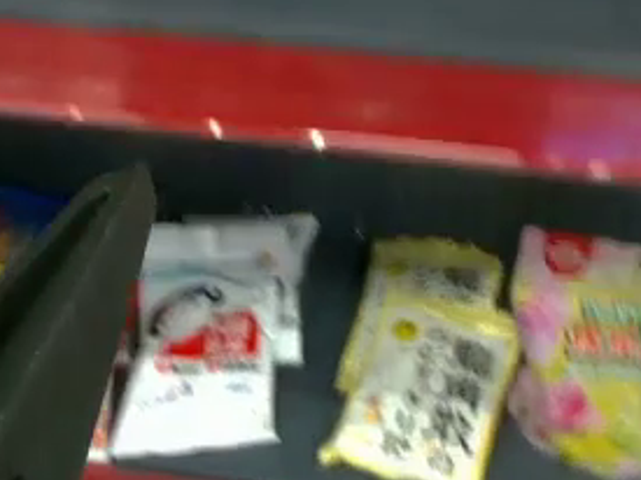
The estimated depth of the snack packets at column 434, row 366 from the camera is 68.4cm.
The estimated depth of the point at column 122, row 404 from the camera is 67.9cm.
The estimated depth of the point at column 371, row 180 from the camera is 77.2cm.
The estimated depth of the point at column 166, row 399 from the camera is 67.2cm.
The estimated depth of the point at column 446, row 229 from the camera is 79.8cm.
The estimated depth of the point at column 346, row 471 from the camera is 64.2cm.
